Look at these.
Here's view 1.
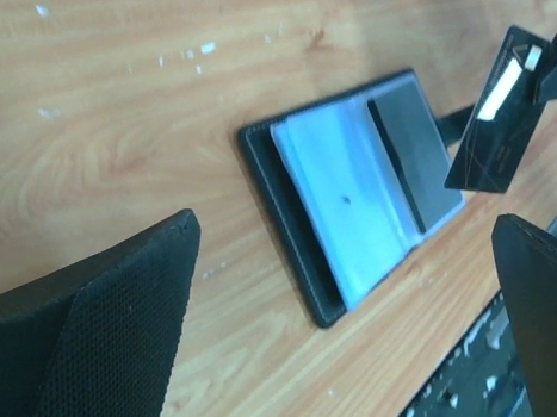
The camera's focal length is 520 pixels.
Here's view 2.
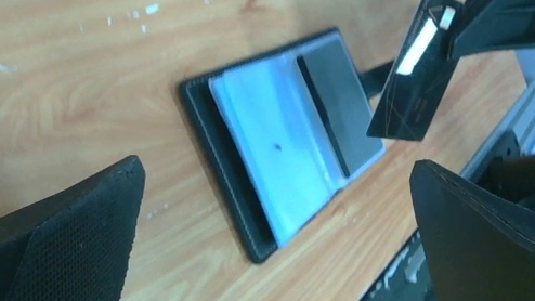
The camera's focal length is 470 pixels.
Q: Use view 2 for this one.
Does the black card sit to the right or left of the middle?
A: right
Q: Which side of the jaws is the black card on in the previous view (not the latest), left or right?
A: right
